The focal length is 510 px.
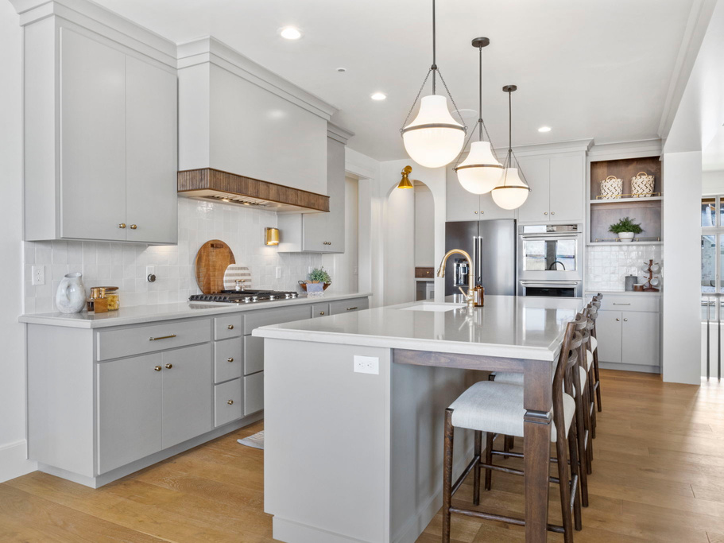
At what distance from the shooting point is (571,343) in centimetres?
192

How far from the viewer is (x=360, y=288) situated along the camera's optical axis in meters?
6.43

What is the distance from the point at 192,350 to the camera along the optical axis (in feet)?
10.4

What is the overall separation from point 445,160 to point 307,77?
1939 millimetres

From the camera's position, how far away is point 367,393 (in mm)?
1969

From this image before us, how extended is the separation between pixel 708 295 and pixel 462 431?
3.79 metres

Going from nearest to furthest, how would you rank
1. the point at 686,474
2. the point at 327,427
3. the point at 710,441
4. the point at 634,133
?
the point at 327,427
the point at 686,474
the point at 710,441
the point at 634,133

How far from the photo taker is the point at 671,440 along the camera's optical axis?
10.9ft

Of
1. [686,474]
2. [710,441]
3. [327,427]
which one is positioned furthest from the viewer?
[710,441]

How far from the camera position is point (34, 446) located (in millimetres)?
2847

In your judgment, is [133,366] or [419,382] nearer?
[419,382]

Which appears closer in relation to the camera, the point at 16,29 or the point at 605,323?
the point at 16,29

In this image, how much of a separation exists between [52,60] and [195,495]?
238 cm

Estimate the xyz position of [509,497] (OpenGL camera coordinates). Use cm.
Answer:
(74, -112, -252)

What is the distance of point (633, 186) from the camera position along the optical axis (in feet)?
18.5

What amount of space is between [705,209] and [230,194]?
6810 millimetres

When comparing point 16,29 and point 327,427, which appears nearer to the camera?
point 327,427

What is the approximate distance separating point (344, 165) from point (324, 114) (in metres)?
0.89

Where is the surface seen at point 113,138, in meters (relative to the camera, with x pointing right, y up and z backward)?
(-1.45, 0.77, -3.02)

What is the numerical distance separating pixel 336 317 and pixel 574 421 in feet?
4.00

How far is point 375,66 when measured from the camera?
11.8 feet

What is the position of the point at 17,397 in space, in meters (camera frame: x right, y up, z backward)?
(-1.88, -0.69, -2.85)

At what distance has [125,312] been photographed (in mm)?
3061
